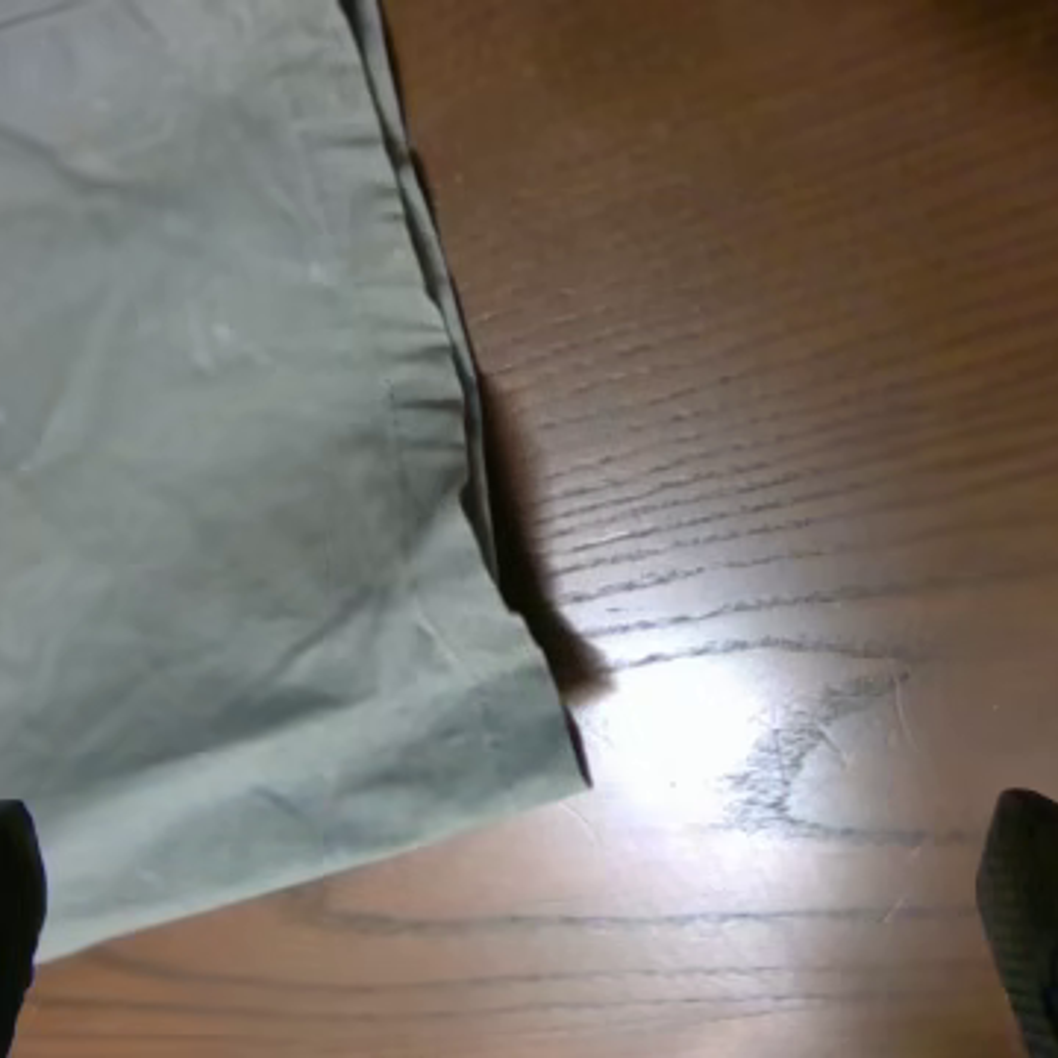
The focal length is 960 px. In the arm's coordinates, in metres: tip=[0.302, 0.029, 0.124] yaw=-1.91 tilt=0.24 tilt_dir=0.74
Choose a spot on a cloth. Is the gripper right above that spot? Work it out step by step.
Cloth: pixel (24, 542)
Spot straight below the gripper: (628, 495)
Gap right in the picture ≈ -0.167 m
Gap up in the picture ≈ -0.025 m
Picture right, in the arm's axes = (cos(yaw), sin(yaw)) = (cos(-1.91), sin(-1.91)) = (-0.333, -0.943)
Picture up, in the arm's axes = (-sin(yaw), cos(yaw)) = (0.943, -0.333)
Move = gap right * picture right + gap up * picture up = -0.167 * (-0.333, -0.943) + (-0.025) * (0.943, -0.333) = (0.032, 0.166) m
New position = tip + move = (0.302, 0.029) + (0.032, 0.166) = (0.334, 0.195) m
Distance to move = sqrt(0.032^2 + 0.166^2) = 0.169 m
Lined up (within 0.02 m)? 0.169 >= 0.02, so no
